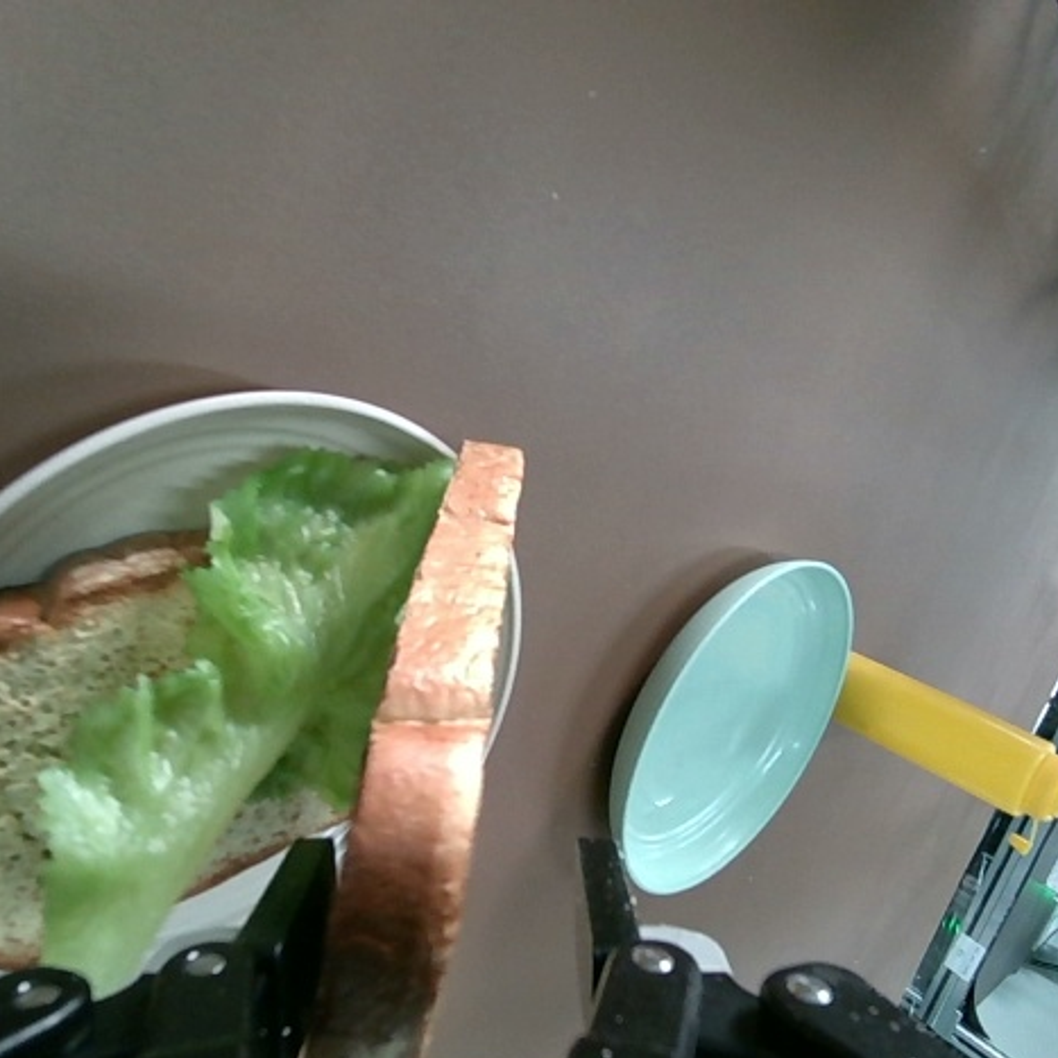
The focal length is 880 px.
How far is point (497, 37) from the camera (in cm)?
24.7
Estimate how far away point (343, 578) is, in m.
0.24
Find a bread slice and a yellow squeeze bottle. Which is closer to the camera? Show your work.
Bread slice: pixel (395, 918), depth ≈ 12.0 cm
Yellow squeeze bottle: pixel (1009, 769), depth ≈ 50.3 cm
Comparison: 12.0 < 50.3
Closer: bread slice
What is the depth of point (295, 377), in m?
0.25
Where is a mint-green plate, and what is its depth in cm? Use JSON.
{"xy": [737, 701], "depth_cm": 49.9}
